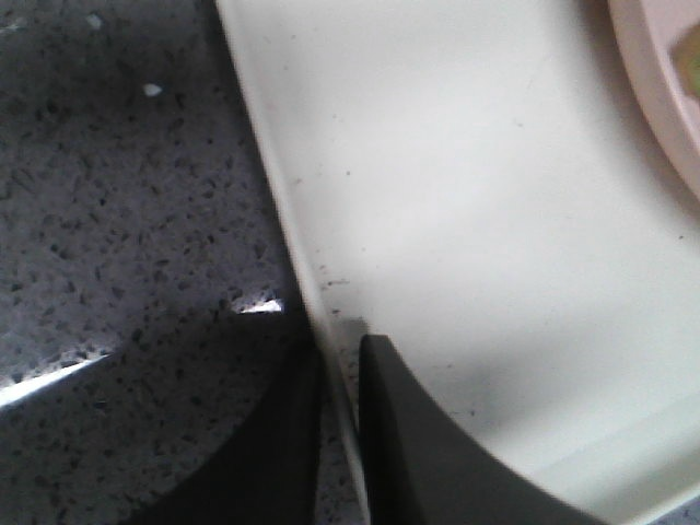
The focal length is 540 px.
Query: The spot at (152,65) is it farther from camera than the spot at (566,243)? Yes or no?
Result: no
Query: Please compute the straight-line distance between the spot at (177,136) and the spot at (331,18).
Result: Roughly 4.3 centimeters in a straight line.
Query: what is distance of the spot at (652,339) to the camera
Result: Close to 14.8 centimeters.
Query: Please estimate how far the spot at (237,403) lies from the spot at (652,339).
Result: Best guess: 11.2 centimeters.
